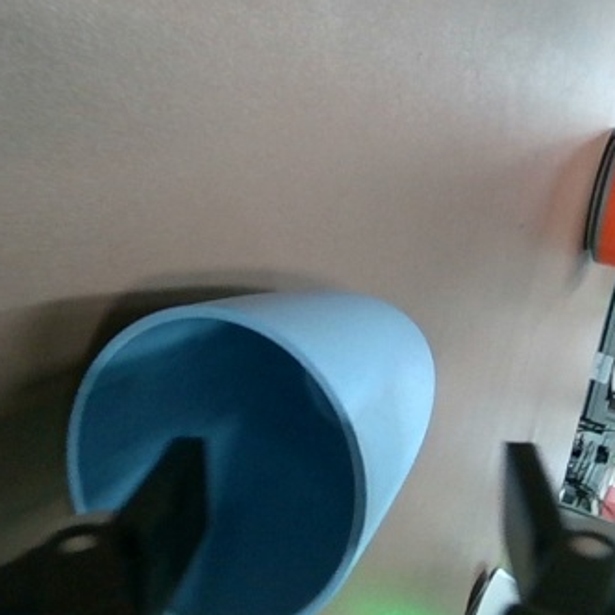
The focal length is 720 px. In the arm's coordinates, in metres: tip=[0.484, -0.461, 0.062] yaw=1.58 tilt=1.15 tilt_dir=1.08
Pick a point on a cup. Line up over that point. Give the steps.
Cup: pixel (339, 386)
Going straight down, the gripper lands at: (355, 497)
Offset right in the picture ≈ 0.005 m, ignoring height (the point only appears left of the landing spot because of the viewpoint)
Offset up in the picture ≈ 0.028 m
Picture right, in the arm's axes = (cos(yaw), sin(yaw)) = (cos(1.58), sin(1.58)) = (-0.009, 1.000)
Picture up, in the arm's axes = (-sin(yaw), cos(yaw)) = (-1.000, -0.009)
Move = offset right * picture right + offset up * picture up = 0.005 * (-0.009, 1.000) + 0.028 * (-1.000, -0.009) = (-0.028, 0.005) m
Goal = tip + move = (0.484, -0.461) + (-0.028, 0.005) = (0.456, -0.456) m
Distance to move = sqrt((-0.028)^2 + 0.005^2) = 0.028 m
Lined up before the move (within 0.02 m)? 0.028 >= 0.02, so no
